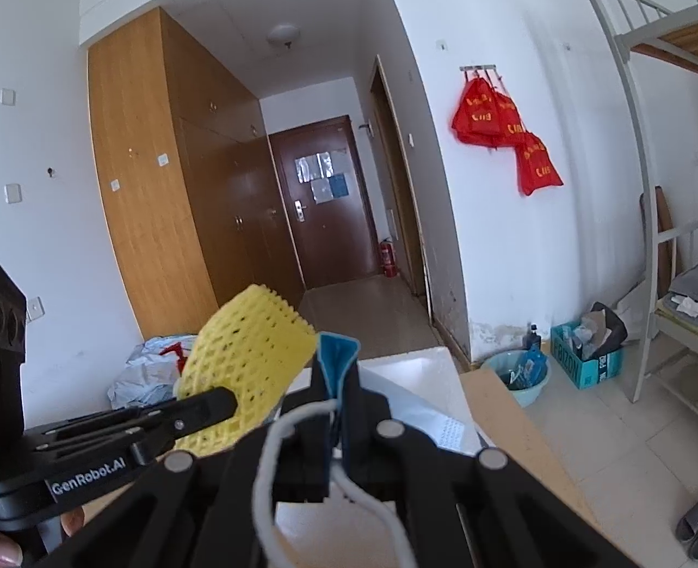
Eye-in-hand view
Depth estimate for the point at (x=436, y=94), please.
1.33 meters

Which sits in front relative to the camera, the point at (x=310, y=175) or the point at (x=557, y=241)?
the point at (x=557, y=241)

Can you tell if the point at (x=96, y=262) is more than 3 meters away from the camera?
nope

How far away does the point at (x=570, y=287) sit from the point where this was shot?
1.58 meters

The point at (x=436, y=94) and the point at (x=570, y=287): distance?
1.25 meters

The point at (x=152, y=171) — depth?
1.49 meters

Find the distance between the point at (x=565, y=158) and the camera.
1.39 meters

